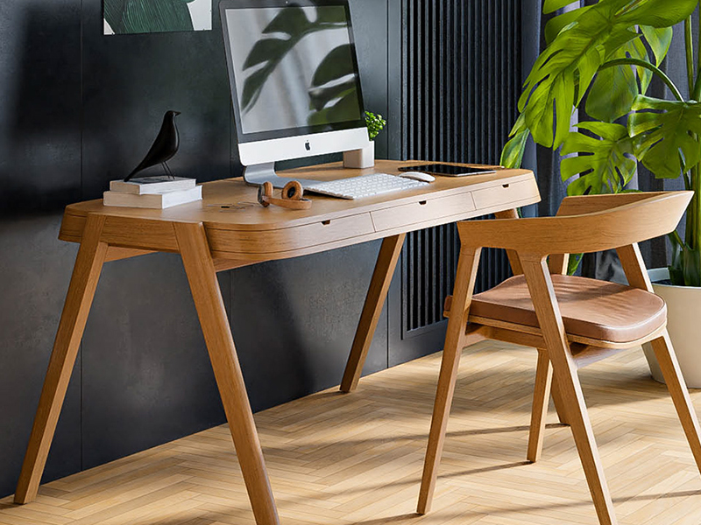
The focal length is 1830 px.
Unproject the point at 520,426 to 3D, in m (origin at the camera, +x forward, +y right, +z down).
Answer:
(5.40, 0.50, 0.49)

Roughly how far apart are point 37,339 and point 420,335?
2487mm

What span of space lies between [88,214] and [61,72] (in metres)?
0.46

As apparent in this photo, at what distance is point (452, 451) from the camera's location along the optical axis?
16.5 feet

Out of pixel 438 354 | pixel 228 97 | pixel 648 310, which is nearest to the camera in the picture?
pixel 648 310

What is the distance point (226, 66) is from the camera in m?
5.19

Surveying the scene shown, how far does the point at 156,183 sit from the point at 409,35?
2.27 metres

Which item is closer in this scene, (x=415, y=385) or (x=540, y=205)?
(x=415, y=385)

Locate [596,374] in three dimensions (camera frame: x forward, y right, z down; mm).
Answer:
(6386, 860, 391)

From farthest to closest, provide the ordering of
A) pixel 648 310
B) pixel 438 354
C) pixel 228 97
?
pixel 438 354, pixel 228 97, pixel 648 310

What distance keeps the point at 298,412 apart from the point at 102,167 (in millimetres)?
1275

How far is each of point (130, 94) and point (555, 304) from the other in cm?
145

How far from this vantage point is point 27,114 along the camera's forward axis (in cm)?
441

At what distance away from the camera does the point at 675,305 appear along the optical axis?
598 centimetres

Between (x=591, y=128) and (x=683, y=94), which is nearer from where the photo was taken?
(x=591, y=128)

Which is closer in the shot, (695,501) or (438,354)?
(695,501)

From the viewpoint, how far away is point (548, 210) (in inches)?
300

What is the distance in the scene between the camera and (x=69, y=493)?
4556 mm

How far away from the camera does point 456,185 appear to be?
5040mm

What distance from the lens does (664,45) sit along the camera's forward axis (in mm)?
6094

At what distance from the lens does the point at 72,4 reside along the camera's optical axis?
4527 millimetres

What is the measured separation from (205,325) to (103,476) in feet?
2.96

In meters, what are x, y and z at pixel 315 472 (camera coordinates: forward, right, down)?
(4.80, -0.09, 0.55)
